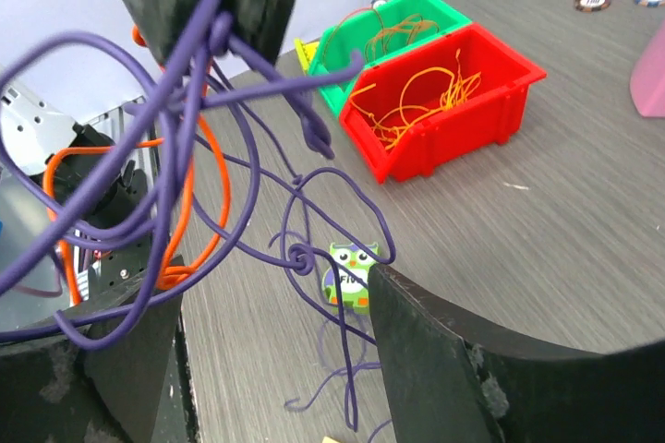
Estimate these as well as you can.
Is the red bin at (x=479, y=124) still farther away than 40 cm along the line the tool tip is pointing? Yes or no?
=> no
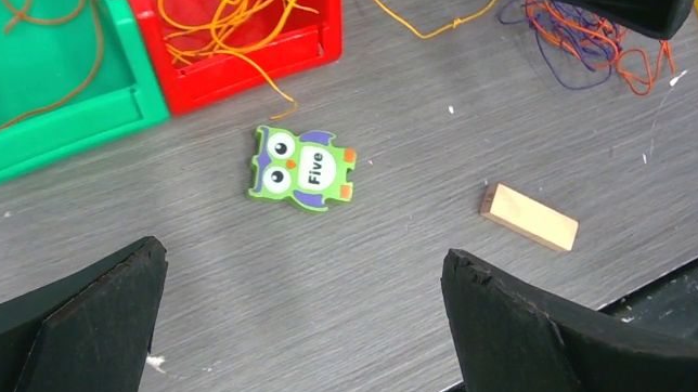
Is the red bin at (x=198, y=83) still farther away than 30 cm along the line the tool tip is pointing? Yes or no?
=> no
